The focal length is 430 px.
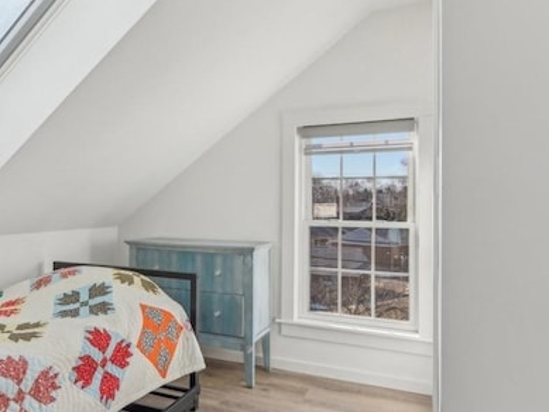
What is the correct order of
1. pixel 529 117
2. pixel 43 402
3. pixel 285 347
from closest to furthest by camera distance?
pixel 529 117 < pixel 43 402 < pixel 285 347

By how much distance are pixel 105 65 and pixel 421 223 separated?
2.03m

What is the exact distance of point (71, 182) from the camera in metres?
2.42

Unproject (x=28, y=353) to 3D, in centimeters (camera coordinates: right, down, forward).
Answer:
(-88, 53, 144)

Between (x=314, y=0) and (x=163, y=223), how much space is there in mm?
1959

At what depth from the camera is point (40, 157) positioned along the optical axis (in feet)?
6.60

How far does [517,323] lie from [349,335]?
105 inches

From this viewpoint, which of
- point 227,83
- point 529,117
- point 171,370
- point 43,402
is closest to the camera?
point 529,117

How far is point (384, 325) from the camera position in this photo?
2914mm

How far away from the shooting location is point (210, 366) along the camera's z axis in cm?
307

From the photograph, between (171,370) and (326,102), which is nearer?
(171,370)

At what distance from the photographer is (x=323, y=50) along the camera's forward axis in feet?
9.65

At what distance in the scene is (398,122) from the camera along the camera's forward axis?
2.84 metres

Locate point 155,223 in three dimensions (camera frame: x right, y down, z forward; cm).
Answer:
(-97, 14, 339)

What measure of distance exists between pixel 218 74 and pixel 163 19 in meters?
0.66

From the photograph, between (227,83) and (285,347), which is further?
(285,347)

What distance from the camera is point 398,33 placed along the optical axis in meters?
2.83

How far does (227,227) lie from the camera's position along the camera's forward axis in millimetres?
3205

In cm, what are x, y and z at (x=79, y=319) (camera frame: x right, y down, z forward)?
(-86, 50, 180)

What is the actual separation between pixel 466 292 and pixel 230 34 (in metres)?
2.07

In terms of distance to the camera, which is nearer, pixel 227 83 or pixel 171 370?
pixel 171 370

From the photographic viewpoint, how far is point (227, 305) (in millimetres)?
2757

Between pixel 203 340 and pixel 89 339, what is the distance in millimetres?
1211
